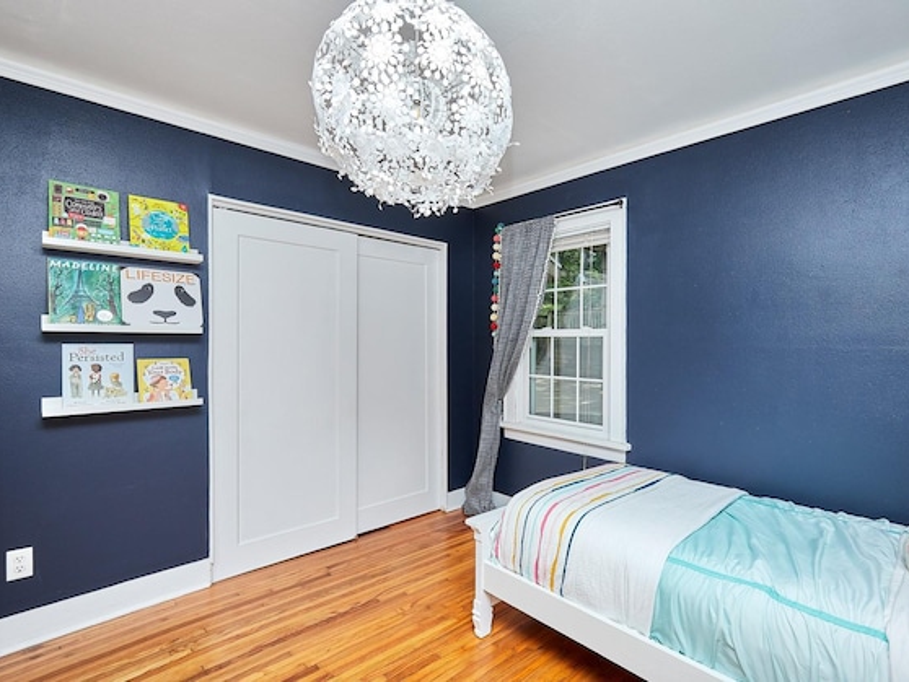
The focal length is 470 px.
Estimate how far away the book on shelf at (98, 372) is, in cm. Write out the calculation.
Endpoints: (61, 372), (135, 373)
True size ≈ 34.2 cm
Size in the image = √((135 − 61)² + (373 − 372)²) = 74 px
Depth = focal length × true size ÷ size in the image = 470 × 34.2 ÷ 74 = 217.2 cm
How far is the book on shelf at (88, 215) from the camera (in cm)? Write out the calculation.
Endpoints: (47, 211), (120, 211)
True size ≈ 33.2 cm
Size in the image = 120 − 47 = 73 px
Depth = focal length × true size ÷ size in the image = 470 × 33.2 ÷ 73 = 213.8 cm
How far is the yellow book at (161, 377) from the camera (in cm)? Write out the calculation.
Endpoints: (136, 379), (191, 379)
True size ≈ 27.7 cm
Size in the image = 191 − 136 = 55 px
Depth = focal length × true size ÷ size in the image = 470 × 27.7 ÷ 55 = 236.7 cm
